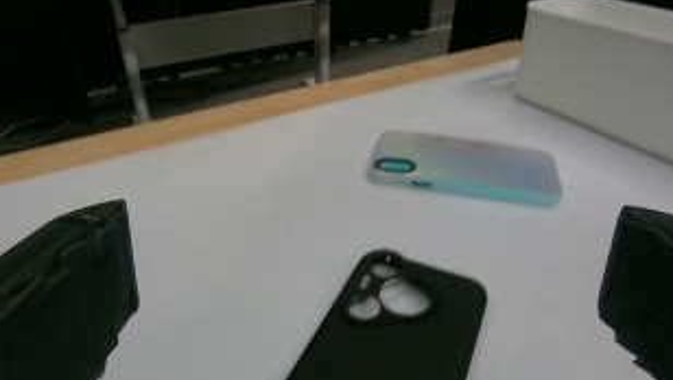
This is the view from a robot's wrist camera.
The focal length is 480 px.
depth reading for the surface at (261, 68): 91.3 inches
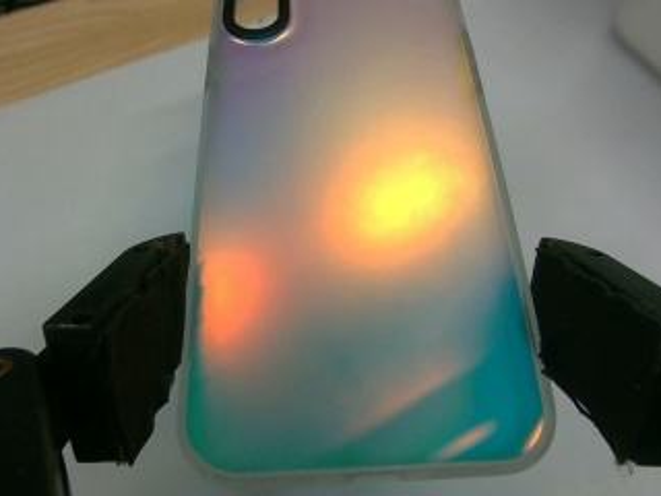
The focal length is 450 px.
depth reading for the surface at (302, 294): 3.5 inches
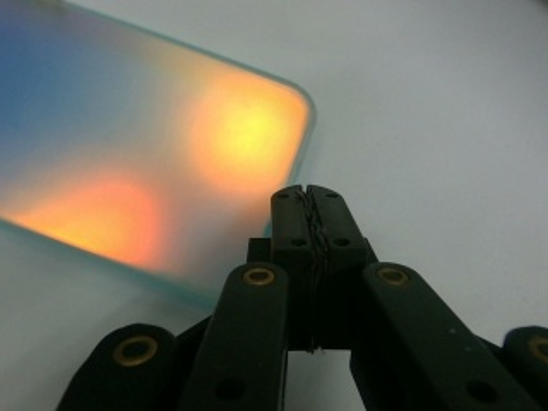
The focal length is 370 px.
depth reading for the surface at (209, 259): 4.2 inches
